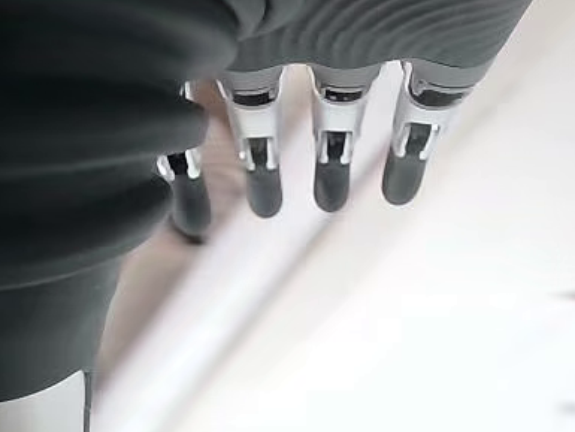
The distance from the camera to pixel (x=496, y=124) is 64 cm.
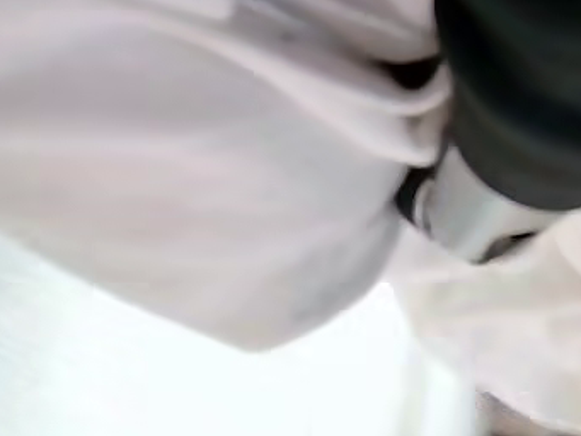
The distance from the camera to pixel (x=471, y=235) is 12 cm.
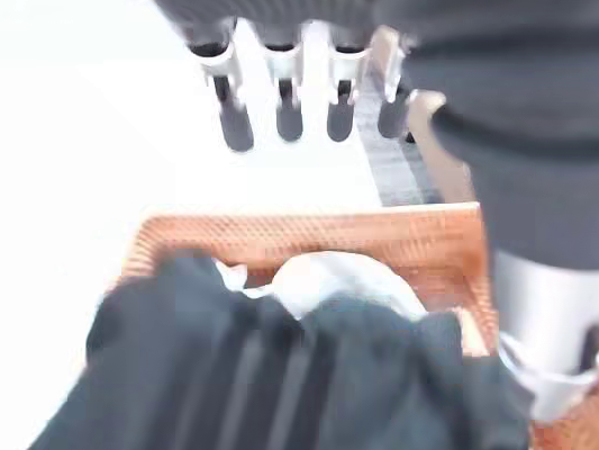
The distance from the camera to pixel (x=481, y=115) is 6 cm.
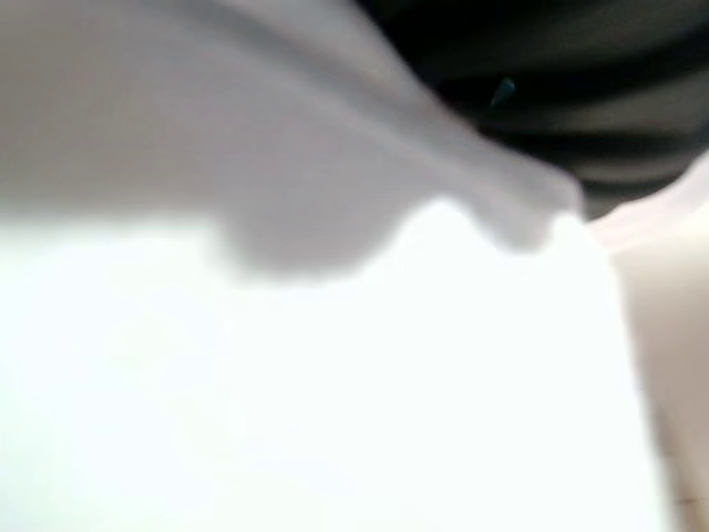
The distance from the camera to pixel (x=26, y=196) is 9 cm.
